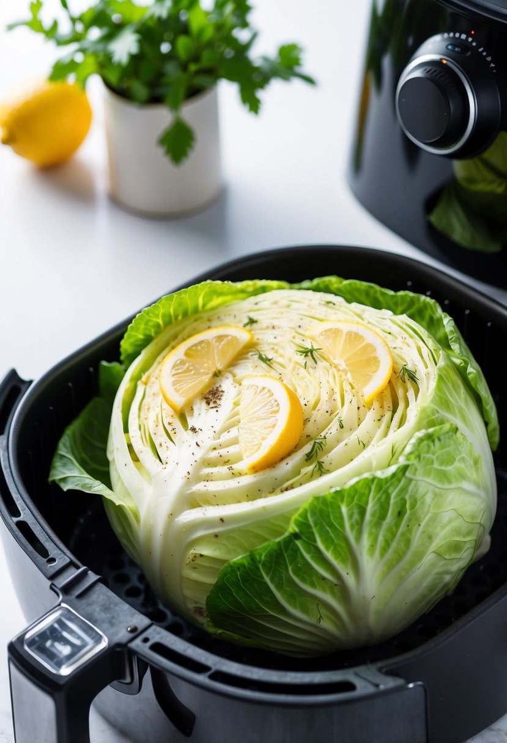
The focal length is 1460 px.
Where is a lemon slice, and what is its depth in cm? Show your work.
Pixel: (268, 421)
Edge pixels: (265, 468), (271, 377)
Size in pixels = √((271 − 265)² + (468 − 377)²) = 91 px
True size ≈ 4.5 cm
Depth = focal length × true size / size in pixels = 1460 × 4.5 / 91 = 72.2 cm
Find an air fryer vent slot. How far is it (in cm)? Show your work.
Pixel: (282, 687)
Edge pixels: (210, 678), (354, 690)
Size in pixels = √((354 − 210)² + (690 − 678)²) = 144 px
True size ≈ 6.3 cm
Depth = focal length × true size / size in pixels = 1460 × 6.3 / 144 = 63.9 cm
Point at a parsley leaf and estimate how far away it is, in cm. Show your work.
Pixel: (178, 140)
Edge pixels: (176, 164), (179, 116)
Size in pixels = √((179 − 176)² + (164 − 116)²) = 48 px
True size ≈ 3.1 cm
Depth = focal length × true size / size in pixels = 1460 × 3.1 / 48 = 94.3 cm
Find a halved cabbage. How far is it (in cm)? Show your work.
Pixel: (326, 492)
Edge pixels: (58, 456), (493, 478)
Size in pixels = √((493 − 58)² + (478 − 456)²) = 436 px
True size ≈ 21.4 cm
Depth = focal length × true size / size in pixels = 1460 × 21.4 / 436 = 71.7 cm
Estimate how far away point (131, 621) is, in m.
0.645
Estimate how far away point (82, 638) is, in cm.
63.9
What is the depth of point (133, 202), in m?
1.006
